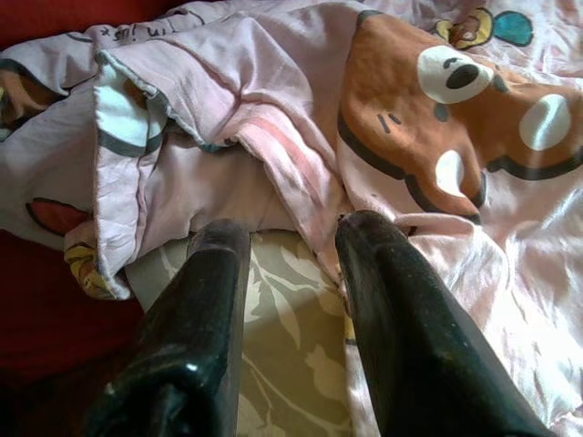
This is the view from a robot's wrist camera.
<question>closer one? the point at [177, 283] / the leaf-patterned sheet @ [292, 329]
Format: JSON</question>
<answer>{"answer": "point at [177, 283]"}</answer>
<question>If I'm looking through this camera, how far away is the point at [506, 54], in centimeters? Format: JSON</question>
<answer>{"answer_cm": 38.8}</answer>
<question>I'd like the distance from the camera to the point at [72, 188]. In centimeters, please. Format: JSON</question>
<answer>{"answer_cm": 31.6}</answer>
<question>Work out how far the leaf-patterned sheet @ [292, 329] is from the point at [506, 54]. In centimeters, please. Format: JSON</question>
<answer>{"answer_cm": 36.5}</answer>
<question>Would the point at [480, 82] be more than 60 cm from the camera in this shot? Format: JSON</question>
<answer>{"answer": false}</answer>
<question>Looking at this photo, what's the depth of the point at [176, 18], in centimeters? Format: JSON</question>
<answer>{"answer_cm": 34.7}</answer>
